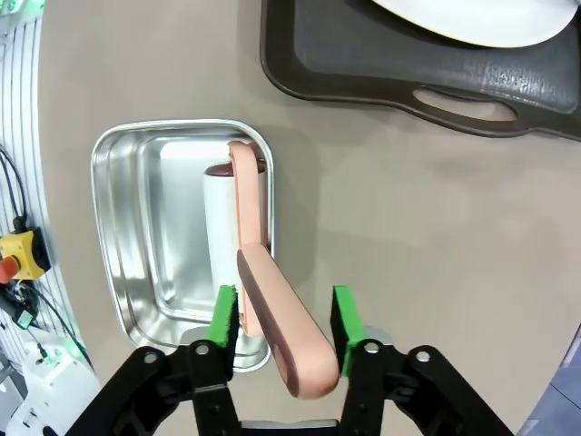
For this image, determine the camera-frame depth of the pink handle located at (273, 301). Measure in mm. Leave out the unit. 137
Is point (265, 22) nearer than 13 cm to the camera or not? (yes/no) No
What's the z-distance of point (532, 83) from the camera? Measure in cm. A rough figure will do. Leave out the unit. 19
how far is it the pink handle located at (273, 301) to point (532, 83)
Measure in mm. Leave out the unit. 253
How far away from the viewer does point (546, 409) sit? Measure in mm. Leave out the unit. 1350
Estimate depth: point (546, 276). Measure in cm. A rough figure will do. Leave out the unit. 25
